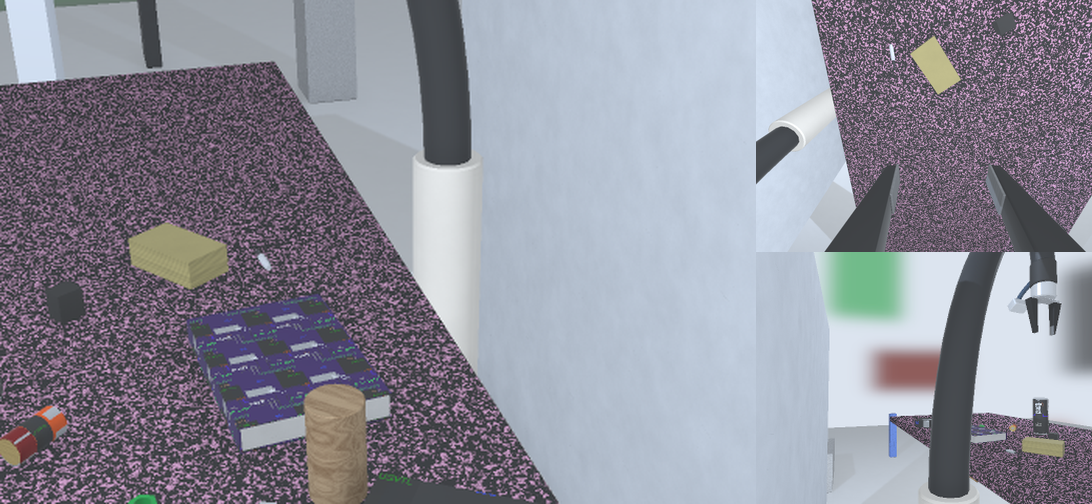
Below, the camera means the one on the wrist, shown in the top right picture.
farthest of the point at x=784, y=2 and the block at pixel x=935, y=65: the point at x=784, y=2
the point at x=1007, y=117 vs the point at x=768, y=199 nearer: the point at x=1007, y=117
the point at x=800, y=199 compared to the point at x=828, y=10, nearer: the point at x=828, y=10
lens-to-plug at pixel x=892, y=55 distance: 381 millimetres
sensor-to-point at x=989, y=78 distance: 401 millimetres
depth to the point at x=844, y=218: 1635 millimetres
